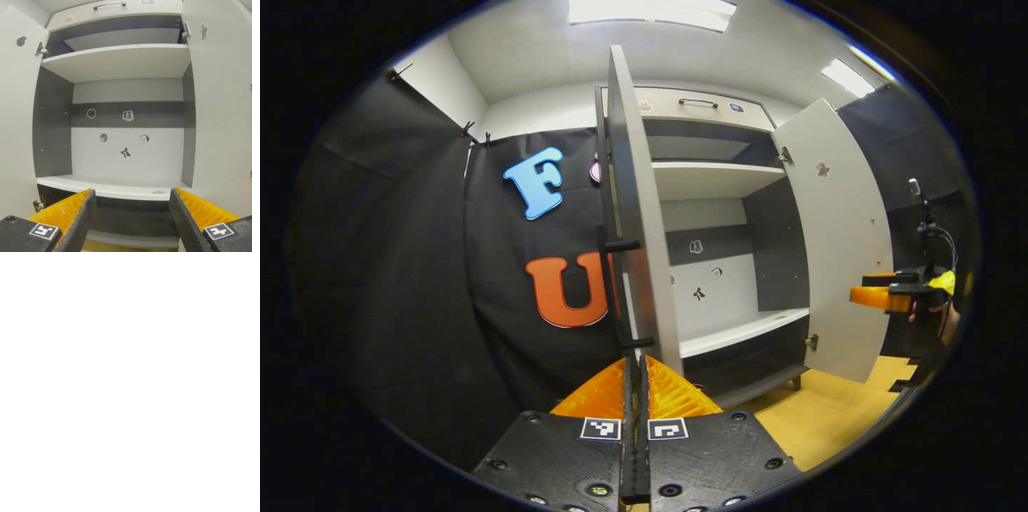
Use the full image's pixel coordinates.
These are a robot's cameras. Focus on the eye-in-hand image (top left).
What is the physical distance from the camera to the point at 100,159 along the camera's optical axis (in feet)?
1.010

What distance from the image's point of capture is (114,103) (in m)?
0.308

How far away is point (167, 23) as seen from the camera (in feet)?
0.675

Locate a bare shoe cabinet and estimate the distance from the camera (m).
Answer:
(120, 98), 0.306 m

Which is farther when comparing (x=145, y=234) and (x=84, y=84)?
(x=84, y=84)

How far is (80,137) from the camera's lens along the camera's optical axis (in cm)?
32.1

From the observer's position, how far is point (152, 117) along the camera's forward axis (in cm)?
28.9

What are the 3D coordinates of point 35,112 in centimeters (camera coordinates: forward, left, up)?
(24.1, 16.1, 2.9)

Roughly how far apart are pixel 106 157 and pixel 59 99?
0.164 metres

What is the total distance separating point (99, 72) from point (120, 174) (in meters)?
0.230

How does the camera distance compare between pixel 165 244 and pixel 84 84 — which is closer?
pixel 165 244

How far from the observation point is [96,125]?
12.37 inches

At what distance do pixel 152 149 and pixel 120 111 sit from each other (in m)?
0.105

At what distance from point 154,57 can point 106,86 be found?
13.0 cm

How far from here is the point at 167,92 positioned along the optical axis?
0.286m

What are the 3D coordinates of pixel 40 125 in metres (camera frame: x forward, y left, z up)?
(0.253, 0.156, 0.002)

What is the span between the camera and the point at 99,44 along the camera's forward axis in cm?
27.5
